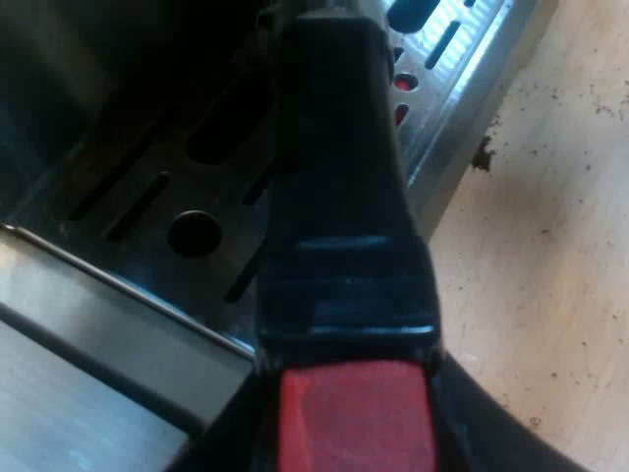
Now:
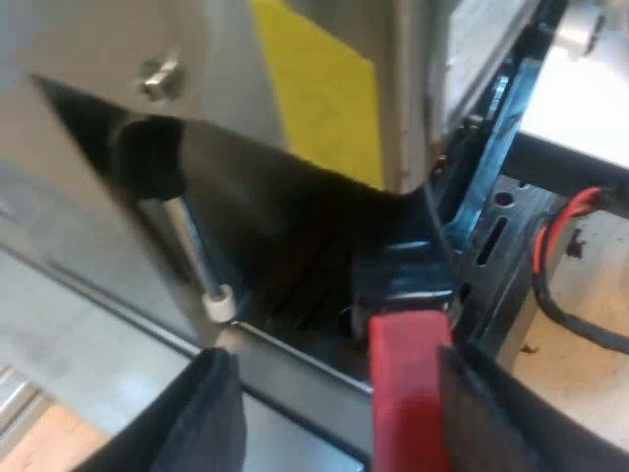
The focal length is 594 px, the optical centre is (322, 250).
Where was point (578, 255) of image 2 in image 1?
[485, 167]
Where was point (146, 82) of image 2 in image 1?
out of view
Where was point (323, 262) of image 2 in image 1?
[156, 147]
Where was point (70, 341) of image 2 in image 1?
out of view
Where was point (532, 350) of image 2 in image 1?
hidden
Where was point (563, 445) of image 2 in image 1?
on the gripper
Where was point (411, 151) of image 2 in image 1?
out of view
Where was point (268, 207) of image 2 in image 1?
[63, 49]
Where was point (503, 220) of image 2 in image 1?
[406, 108]
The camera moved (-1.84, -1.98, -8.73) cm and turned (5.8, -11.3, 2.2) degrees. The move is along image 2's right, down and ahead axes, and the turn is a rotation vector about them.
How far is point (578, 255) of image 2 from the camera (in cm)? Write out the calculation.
Same point in image 1: (485, 167)
Lens distortion: small
Corrected for the turn = (485, 167) rotated by (-5.8, 11.3, -2.2) degrees = (615, 215)
Disparity in y = 215 − 255 = -40 px
Pixels from centre = 215 − 250 = -35 px
Depth = (focal length × move down − pixels from centre × move ahead) / disparity = (594 × (-1.98) − (-35) × (-8.73)) / (-40) = (-1176.12 − 305.55) / (-40) = -1481.67 / (-40) = 37.0 cm
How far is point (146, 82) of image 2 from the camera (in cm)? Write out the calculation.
Same point in image 1: out of view, so can't triangulate
Depth ≈ 14.9 cm
